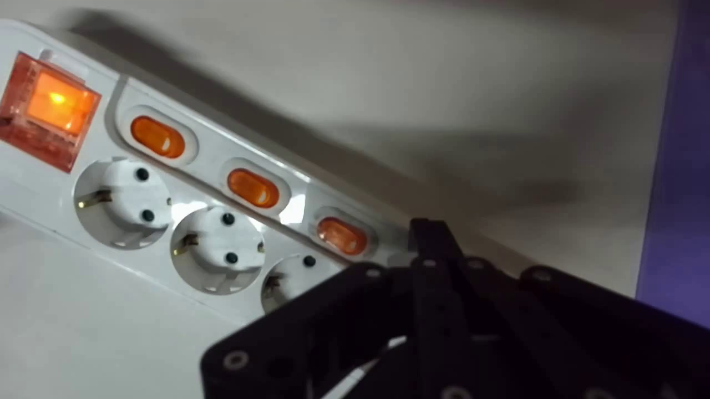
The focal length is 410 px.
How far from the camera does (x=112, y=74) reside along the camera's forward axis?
15.3 centimetres

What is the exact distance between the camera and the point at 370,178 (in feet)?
0.667

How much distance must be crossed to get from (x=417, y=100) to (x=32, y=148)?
0.534 feet

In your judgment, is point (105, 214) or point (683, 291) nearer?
point (105, 214)

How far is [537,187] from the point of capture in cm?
20.5

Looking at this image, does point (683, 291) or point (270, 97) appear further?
point (683, 291)

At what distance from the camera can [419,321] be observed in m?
0.093

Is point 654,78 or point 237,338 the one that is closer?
point 237,338

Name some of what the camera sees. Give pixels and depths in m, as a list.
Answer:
- large main switch (59,103): 0.157 m

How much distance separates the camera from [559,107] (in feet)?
0.642

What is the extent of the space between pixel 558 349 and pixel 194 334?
0.197 metres

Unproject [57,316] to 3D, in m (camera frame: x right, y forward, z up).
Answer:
(-0.161, 0.220, -0.062)

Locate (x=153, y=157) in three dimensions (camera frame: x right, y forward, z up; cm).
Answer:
(-8.2, 16.5, 1.8)

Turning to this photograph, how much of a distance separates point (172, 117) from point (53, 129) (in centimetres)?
4.6

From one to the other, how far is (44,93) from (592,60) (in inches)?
9.21

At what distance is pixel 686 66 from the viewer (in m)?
0.192

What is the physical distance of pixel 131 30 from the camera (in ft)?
0.607

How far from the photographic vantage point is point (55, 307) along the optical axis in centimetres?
21.8
